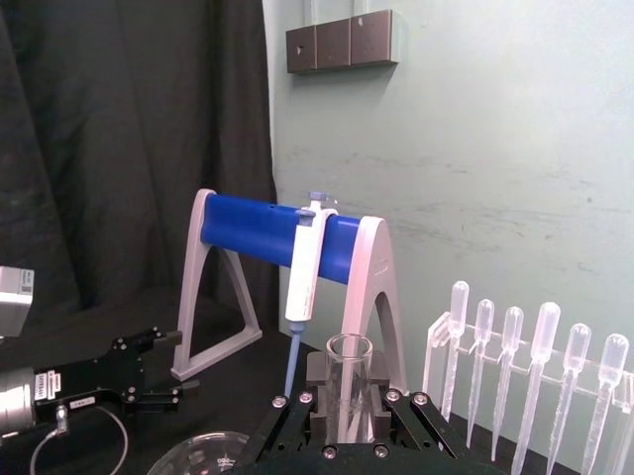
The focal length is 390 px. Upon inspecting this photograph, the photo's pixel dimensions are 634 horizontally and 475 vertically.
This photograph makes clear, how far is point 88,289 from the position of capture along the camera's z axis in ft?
2.68

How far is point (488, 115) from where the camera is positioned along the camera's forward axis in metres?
0.67

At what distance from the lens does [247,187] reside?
984 millimetres

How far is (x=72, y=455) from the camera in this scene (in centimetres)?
45.1

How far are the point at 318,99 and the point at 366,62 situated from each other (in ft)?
0.54

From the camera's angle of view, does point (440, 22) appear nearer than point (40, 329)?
Yes

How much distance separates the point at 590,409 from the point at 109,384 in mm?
760

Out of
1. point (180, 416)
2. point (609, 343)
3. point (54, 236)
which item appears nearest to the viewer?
point (609, 343)

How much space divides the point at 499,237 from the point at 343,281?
1.414 feet

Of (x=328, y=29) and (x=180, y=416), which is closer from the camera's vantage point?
(x=180, y=416)

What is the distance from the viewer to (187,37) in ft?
2.65

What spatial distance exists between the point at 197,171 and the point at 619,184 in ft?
2.62

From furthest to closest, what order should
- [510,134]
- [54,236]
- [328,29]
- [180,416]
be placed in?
[328,29] > [54,236] > [510,134] > [180,416]

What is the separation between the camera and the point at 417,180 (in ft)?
2.57

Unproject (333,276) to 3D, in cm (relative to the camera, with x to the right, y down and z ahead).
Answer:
(1.8, 4.1, 41.8)

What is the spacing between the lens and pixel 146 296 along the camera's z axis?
2.824ft

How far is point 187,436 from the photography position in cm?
48.1

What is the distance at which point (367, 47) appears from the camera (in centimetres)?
74.0

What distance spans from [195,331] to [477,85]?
0.67m

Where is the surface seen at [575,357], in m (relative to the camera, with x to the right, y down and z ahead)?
(0.200, 0.093, 0.299)

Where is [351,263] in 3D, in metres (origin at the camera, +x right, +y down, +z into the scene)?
(0.035, 0.026, 0.394)

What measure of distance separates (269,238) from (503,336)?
27.5cm

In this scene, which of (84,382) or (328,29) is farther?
(328,29)
